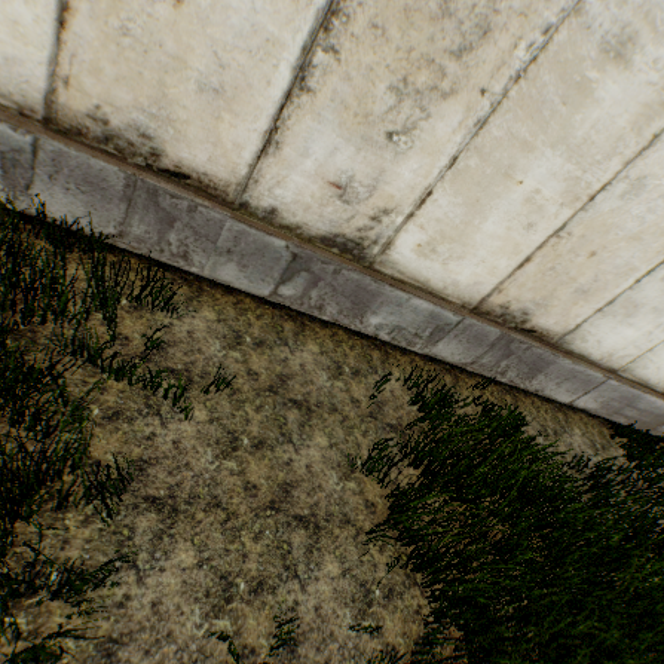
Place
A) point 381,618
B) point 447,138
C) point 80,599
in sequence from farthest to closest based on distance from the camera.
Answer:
point 447,138, point 381,618, point 80,599

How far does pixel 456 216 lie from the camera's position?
390 cm

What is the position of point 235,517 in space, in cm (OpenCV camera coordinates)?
(-63, 122, 300)

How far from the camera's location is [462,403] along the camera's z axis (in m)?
5.18

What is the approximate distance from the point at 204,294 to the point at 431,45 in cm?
249

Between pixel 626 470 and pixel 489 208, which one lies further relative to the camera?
pixel 626 470

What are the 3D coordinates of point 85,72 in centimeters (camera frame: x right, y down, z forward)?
(-143, -149, 296)

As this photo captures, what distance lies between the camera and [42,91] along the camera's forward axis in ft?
9.89

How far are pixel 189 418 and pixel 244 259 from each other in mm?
1394

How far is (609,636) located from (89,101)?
17.2 feet

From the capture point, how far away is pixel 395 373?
4885 mm

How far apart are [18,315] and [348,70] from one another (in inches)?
103

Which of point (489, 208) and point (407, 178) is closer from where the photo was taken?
point (407, 178)

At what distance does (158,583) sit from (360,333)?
3.09 meters

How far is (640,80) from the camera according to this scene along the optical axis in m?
3.26

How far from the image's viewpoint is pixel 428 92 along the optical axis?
320 cm

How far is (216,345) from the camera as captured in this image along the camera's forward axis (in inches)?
152

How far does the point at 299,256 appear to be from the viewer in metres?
4.00

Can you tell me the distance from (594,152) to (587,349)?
2508 mm

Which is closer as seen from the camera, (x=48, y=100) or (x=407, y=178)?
(x=48, y=100)

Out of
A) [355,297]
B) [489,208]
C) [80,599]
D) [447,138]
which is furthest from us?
[355,297]

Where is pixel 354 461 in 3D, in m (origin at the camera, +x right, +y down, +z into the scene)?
(0.19, 1.08, 3.83)

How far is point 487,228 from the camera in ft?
13.1
